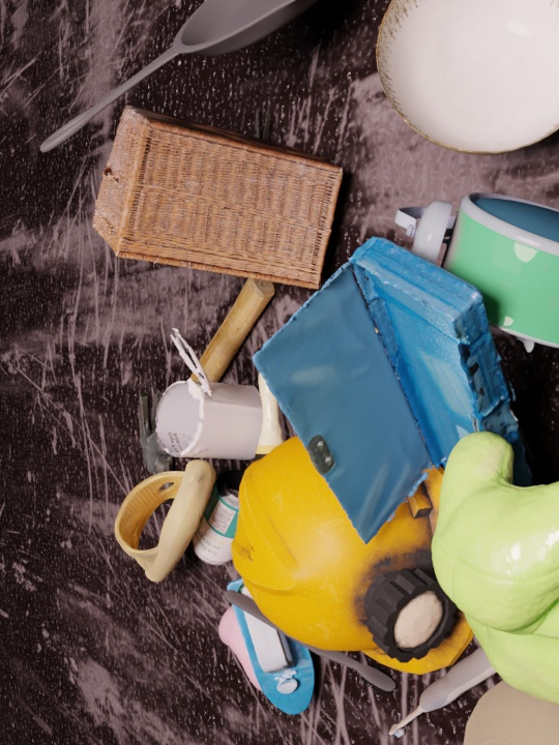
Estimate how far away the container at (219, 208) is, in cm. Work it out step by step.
Edges: (101, 177), (331, 230)
Physical span parallel to the image plane ≈ 20.8 cm
Apparent span = √((331 − 101)² + (230 − 177)²) = 236 px
Focal length ≈ 950 px
Distance from the camera = focal length × physical span / apparent span = 950 × 20.8 / 236 = 83.7 cm
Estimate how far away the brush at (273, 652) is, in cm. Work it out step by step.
Edges: (231, 604), (303, 711)
Physical span parallel to the image plane ≈ 11.9 cm
Apparent span = √((303 − 231)² + (711 − 604)²) = 129 px
Distance from the camera = focal length × physical span / apparent span = 950 × 11.9 / 129 = 87.6 cm
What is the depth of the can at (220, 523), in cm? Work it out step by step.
Edges: (225, 470), (211, 565)
Physical span parallel to the image plane ≈ 9.9 cm
Apparent span = √((225 − 211)² + (565 − 470)²) = 96 px
Distance from the camera = focal length × physical span / apparent span = 950 × 9.9 / 96 = 98.0 cm
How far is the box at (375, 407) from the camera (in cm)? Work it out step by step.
Edges: (378, 237), (522, 484)
Physical span parallel to the image plane ≈ 17.9 cm
Apparent span = √((522 − 378)² + (484 − 237)²) = 286 px
Distance from the camera = focal length × physical span / apparent span = 950 × 17.9 / 286 = 59.5 cm
